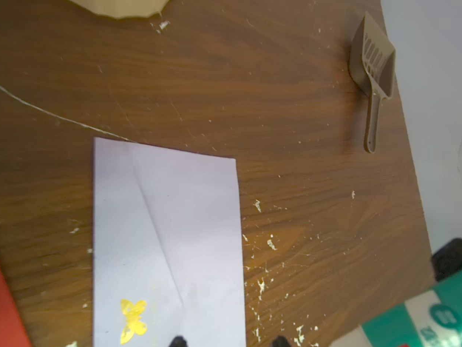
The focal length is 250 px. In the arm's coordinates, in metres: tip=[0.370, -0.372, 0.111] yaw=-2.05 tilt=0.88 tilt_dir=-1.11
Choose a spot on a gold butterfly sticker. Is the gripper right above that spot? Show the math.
Gold butterfly sticker: pixel (132, 320)
Where the gripper would land: (152, 304)
Offset right in the picture: about -0.012 m
Offset up in the picture: about -0.007 m
Picture right, in the arm's axes = (cos(yaw), sin(yaw)) = (cos(-2.05), sin(-2.05)) = (-0.461, -0.887)
Picture up, in the arm's axes = (-sin(yaw), cos(yaw)) = (0.887, -0.461)
Move = offset right * picture right + offset up * picture up = -0.012 * (-0.461, -0.887) + (-0.007) * (0.887, -0.461) = (-0.001, 0.014) m
New position = tip + move = (0.370, -0.372) + (-0.001, 0.014) = (0.369, -0.358) m
Length of the move = sqrt((-0.001)^2 + 0.014^2) = 0.014 m
Lined up (within 0.02 m)? 0.014 < 0.02, so yes
